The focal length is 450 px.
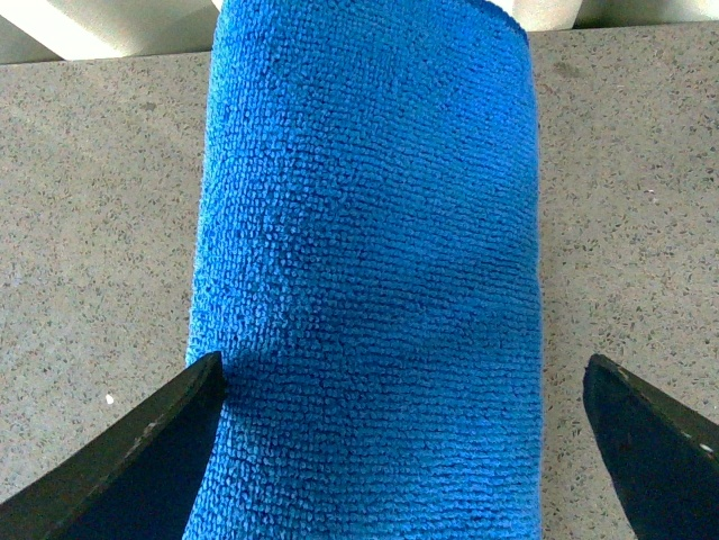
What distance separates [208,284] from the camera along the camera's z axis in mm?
107

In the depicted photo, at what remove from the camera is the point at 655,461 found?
80mm

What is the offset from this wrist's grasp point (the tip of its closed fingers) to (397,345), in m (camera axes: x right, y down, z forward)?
(0.000, -0.005, 0.004)

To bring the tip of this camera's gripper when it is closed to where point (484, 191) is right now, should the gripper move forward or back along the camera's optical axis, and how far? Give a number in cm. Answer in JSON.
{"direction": "forward", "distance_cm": 2.4}

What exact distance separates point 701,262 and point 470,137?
0.19 meters

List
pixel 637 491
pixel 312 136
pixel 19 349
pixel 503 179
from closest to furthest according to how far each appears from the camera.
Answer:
pixel 637 491
pixel 312 136
pixel 503 179
pixel 19 349

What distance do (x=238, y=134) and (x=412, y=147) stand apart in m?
0.04

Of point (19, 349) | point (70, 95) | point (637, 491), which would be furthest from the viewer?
point (70, 95)

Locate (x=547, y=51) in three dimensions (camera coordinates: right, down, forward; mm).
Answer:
(118, -141, 279)

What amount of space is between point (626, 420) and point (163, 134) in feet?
1.09

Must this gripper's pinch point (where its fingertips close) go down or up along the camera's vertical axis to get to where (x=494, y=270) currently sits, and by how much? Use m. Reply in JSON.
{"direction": "up", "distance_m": 0.023}

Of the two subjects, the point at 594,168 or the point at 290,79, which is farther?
the point at 594,168

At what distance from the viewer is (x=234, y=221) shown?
4.17 inches

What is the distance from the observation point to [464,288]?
0.381 ft

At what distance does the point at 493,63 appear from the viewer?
0.14 metres

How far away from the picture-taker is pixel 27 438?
0.30 m

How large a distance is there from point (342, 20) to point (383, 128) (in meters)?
0.03

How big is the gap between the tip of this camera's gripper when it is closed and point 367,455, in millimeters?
19

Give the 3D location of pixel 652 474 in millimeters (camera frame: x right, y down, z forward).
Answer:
(53, 36, 81)

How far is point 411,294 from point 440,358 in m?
0.02

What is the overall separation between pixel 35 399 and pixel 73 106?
221 millimetres

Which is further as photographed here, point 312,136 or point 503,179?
point 503,179

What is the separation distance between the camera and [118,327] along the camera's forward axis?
0.30 m

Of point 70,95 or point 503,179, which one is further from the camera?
point 70,95

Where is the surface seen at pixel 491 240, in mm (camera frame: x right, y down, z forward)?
(36, -10, 123)

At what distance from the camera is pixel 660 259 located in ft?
0.80

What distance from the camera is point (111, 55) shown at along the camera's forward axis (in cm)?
34.5
